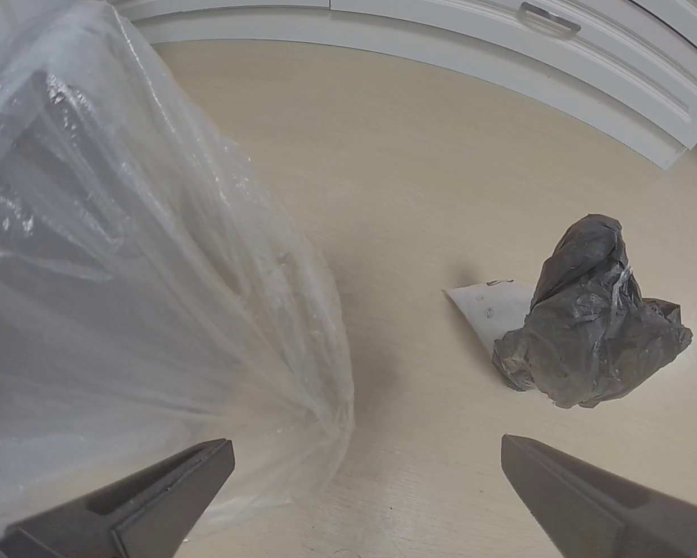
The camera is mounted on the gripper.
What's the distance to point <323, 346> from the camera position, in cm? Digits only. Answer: 24.5
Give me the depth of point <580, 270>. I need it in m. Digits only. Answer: 0.124
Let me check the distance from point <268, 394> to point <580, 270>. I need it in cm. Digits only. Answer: 22.9
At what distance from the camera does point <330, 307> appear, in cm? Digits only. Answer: 26.5
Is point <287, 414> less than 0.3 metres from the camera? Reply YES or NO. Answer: YES.
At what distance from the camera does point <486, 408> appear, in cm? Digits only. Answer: 22.6
